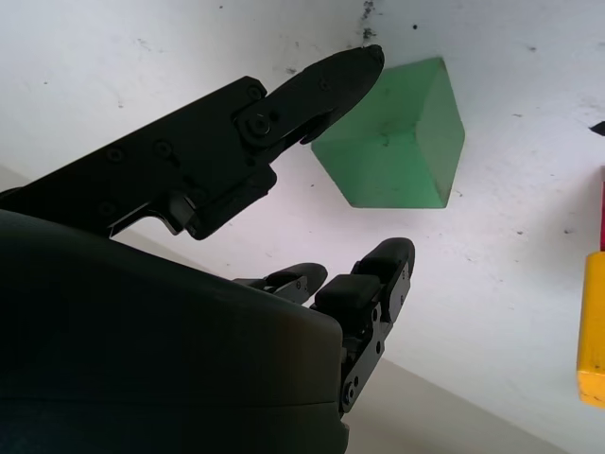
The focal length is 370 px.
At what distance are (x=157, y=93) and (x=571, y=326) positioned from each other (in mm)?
391

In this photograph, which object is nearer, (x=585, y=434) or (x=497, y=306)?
(x=497, y=306)

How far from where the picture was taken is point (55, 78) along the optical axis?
0.31 metres

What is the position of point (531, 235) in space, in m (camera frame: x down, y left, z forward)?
(0.005, -0.144, 0.240)

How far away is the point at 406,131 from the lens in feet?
0.46

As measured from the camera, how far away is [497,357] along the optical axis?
46.2 centimetres

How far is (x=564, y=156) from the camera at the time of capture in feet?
0.60

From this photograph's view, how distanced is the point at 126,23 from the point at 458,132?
0.674ft

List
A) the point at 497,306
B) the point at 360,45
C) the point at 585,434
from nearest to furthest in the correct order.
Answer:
the point at 360,45, the point at 497,306, the point at 585,434

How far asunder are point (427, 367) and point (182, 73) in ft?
1.98

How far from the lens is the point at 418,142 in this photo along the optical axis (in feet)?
0.46

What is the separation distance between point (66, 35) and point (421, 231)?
293mm

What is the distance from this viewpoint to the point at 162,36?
0.22 metres

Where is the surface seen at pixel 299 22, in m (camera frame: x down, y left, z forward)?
(-0.099, 0.005, 0.179)

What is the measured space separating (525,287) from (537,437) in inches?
26.99

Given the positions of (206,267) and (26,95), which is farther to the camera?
(206,267)

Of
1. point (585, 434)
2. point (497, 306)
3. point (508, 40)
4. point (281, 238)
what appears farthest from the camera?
point (585, 434)

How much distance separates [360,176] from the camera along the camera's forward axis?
0.554 ft

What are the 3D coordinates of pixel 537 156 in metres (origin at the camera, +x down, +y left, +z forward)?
(-0.036, -0.116, 0.188)

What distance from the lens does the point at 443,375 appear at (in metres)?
0.65

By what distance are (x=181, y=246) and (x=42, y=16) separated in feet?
1.31

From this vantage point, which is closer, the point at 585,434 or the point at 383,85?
the point at 383,85

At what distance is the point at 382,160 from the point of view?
0.505 feet
